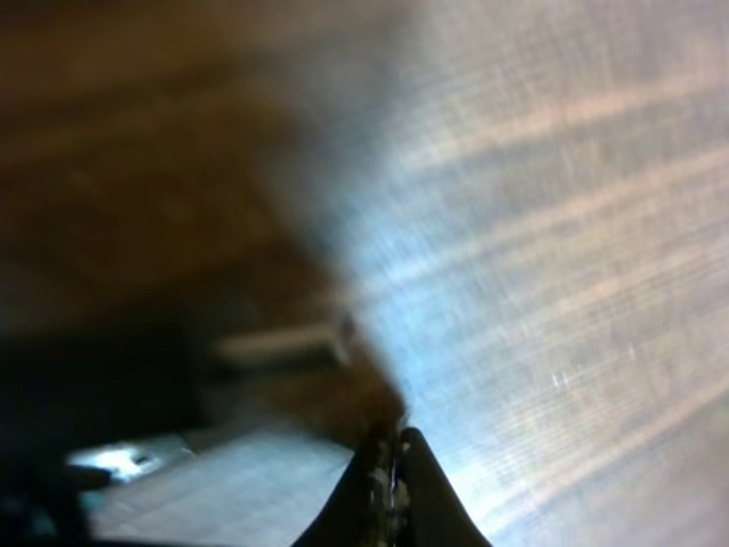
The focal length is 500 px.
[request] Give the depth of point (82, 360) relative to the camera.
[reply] 6.8 centimetres
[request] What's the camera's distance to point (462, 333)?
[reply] 8.7 centimetres
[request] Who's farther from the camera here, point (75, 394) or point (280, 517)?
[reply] point (280, 517)
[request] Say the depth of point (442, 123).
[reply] 6.4 centimetres
